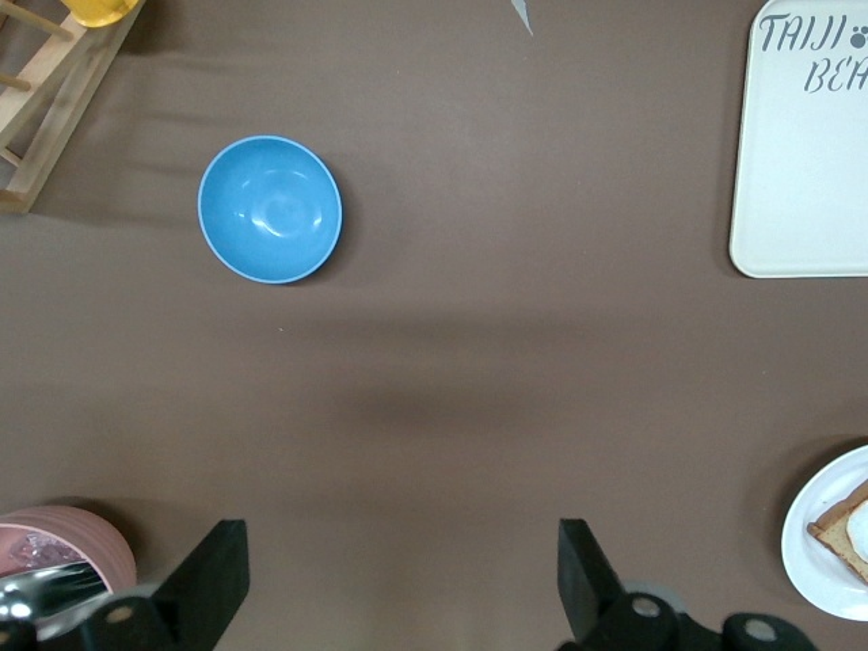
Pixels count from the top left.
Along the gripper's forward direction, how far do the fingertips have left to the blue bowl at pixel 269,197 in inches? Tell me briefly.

14.9 inches forward.

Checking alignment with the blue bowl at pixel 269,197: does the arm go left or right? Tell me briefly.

Easy: left.

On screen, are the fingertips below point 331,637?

No.

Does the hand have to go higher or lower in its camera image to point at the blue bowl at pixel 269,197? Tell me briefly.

Should be up.

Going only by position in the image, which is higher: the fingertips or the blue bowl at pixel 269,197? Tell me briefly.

In the image, the blue bowl at pixel 269,197 appears higher than the fingertips.

